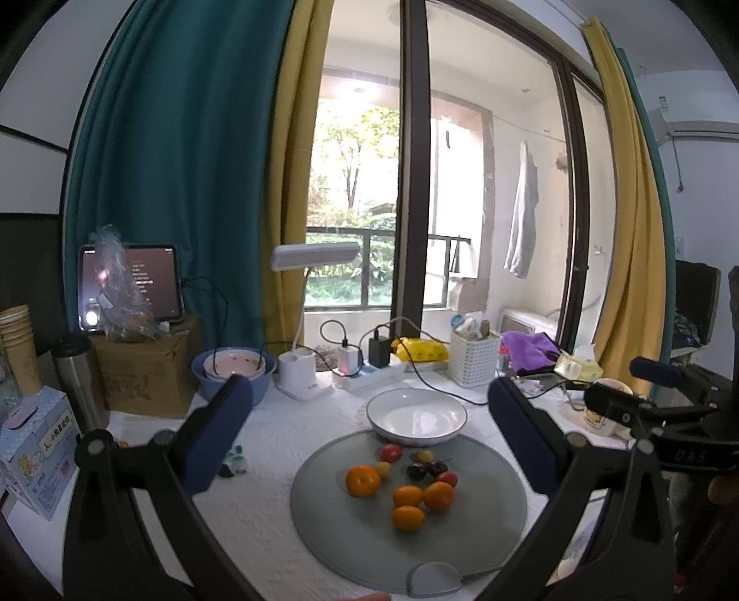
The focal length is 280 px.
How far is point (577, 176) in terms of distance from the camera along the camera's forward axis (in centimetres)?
90.5

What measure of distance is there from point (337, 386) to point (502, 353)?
0.428m

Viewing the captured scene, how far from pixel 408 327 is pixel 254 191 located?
519 millimetres

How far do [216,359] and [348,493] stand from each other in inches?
14.42

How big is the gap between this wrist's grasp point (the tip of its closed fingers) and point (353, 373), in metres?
0.504

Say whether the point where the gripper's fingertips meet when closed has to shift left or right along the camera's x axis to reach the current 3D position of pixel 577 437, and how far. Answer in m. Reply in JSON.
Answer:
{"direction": "right", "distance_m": 0.064}

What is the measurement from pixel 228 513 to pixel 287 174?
559 millimetres

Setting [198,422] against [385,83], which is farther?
[385,83]

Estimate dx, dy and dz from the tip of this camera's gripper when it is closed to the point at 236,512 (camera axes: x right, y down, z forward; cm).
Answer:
(-15.8, 22.2, 11.3)

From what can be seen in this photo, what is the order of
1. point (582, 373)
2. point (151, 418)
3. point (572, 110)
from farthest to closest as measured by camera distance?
point (572, 110) > point (582, 373) > point (151, 418)

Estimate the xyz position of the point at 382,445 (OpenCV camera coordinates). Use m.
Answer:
(0.023, 0.234, 0.412)

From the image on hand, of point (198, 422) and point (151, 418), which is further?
point (151, 418)

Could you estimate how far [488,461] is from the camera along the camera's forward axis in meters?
0.359

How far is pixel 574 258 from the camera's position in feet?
3.190

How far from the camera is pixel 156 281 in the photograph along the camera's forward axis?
19.09 inches

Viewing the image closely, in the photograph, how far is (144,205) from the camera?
0.449 m

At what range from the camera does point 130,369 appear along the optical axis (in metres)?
0.344

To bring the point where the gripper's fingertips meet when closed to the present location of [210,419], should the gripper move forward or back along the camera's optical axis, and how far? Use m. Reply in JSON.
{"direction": "back", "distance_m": 0.056}

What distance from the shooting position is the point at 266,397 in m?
0.529

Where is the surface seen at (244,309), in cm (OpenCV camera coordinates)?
(-26.9, 2.2, 57.9)

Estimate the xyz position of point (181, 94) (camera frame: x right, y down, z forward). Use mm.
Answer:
(-413, -454, 399)

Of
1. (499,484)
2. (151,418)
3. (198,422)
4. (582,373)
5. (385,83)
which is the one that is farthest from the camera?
(385,83)

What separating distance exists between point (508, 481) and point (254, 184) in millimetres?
663

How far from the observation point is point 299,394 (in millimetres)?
540

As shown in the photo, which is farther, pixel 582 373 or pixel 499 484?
pixel 582 373

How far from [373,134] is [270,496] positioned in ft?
2.924

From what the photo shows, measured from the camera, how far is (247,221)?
0.507m
